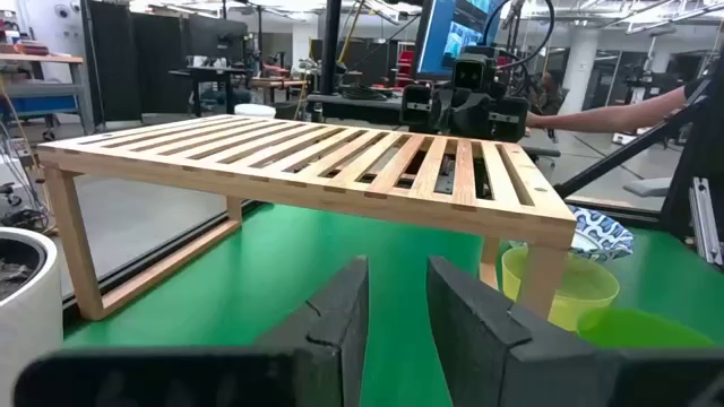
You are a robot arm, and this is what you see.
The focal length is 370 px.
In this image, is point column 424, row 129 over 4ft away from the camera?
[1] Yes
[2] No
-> 2
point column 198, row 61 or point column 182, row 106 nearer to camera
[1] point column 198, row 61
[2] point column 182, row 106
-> 1
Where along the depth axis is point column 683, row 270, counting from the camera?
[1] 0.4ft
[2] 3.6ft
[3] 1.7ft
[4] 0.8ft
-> 3
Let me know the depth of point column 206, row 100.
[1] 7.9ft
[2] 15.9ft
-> 2
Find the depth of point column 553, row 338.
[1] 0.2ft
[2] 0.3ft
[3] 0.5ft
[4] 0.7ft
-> 1
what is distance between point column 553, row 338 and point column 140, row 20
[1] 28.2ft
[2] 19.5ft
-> 2
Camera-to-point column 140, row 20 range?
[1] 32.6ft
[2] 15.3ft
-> 2
